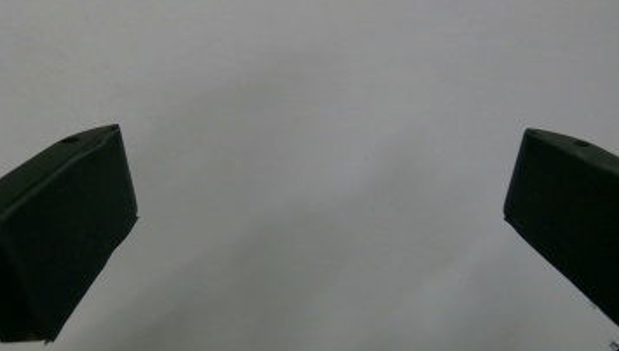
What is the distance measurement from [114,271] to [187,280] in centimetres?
2.6

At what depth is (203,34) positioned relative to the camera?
17.5cm

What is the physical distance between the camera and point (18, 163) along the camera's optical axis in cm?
14.5

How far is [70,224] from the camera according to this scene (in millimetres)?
70

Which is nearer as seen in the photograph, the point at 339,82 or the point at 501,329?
the point at 501,329

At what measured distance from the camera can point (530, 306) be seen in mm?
131

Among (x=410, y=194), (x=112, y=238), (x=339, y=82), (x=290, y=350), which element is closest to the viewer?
(x=112, y=238)

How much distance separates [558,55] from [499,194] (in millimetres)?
83

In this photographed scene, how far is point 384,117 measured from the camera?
0.524ft

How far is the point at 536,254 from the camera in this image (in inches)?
5.46

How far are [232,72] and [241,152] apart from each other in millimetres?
41

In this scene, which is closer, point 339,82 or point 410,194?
point 410,194

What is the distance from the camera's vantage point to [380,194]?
5.73 inches

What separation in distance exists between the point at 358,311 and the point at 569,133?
0.387 feet

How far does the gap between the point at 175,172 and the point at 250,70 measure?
0.056 m

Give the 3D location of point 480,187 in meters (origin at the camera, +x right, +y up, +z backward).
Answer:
(0.066, -0.005, -0.149)

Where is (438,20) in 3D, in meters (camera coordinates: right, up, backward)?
(0.063, 0.075, -0.185)

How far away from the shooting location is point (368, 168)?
150 millimetres

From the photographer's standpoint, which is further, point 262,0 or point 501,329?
point 262,0

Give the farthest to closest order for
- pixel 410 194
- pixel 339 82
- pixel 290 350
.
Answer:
pixel 339 82 → pixel 410 194 → pixel 290 350

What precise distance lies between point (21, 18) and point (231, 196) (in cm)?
13.9

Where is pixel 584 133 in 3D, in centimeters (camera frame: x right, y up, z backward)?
(11.6, 1.8, -16.2)

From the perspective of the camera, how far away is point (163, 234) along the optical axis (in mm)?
136
